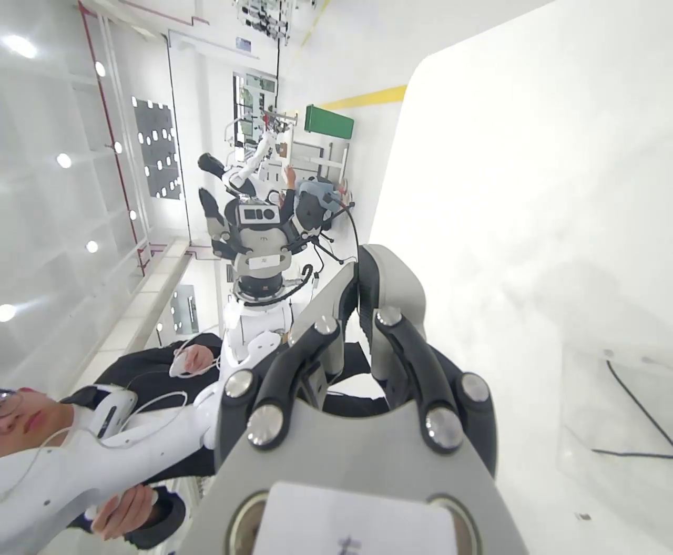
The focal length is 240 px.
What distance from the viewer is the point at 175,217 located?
18.751 feet

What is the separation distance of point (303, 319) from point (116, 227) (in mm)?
6983

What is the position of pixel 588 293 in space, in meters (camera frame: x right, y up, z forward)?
(0.182, -0.027, 0.185)

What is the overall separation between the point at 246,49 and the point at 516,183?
6.780 meters

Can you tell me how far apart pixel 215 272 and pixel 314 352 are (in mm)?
6615

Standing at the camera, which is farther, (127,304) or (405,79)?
(127,304)

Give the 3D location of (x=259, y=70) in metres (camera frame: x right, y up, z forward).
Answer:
(-2.108, 4.116, 5.108)

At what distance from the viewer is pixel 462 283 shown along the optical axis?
297 millimetres

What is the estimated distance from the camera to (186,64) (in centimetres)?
472.3

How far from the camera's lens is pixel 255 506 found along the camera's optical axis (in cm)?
4.6

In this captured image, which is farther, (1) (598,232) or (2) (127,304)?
(2) (127,304)

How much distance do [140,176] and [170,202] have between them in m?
0.706

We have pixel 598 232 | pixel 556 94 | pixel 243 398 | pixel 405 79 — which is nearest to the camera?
pixel 243 398

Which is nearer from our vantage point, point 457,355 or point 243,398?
point 243,398

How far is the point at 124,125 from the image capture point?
4.805m

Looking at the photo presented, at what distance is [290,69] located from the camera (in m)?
4.822

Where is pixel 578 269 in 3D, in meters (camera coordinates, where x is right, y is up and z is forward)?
(0.180, -0.008, 0.190)

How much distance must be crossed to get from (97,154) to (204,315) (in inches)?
147.72

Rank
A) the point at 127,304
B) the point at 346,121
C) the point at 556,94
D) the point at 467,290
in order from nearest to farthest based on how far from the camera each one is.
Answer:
1. the point at 556,94
2. the point at 467,290
3. the point at 346,121
4. the point at 127,304

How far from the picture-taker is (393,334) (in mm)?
82

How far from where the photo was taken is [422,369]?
69 millimetres

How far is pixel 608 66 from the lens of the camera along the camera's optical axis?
0.174 m

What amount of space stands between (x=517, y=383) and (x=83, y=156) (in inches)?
260.69
